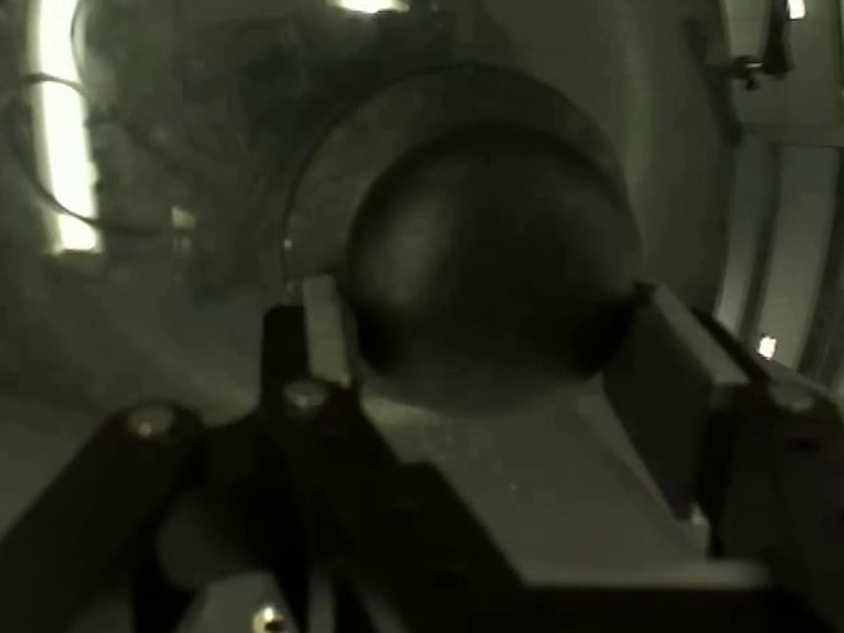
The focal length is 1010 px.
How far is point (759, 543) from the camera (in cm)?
10.5
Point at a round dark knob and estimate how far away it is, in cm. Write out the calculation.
Location: (491, 236)
Edges: (349, 305), (635, 231)
Size in the image = √((635 − 349)² + (305 − 231)²) = 295 px
Actual size ≈ 4.7 cm
Depth = focal length × actual size / size in the image = 1010 × 4.7 / 295 = 16.1 cm
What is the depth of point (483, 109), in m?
0.167
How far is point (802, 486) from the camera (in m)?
0.102
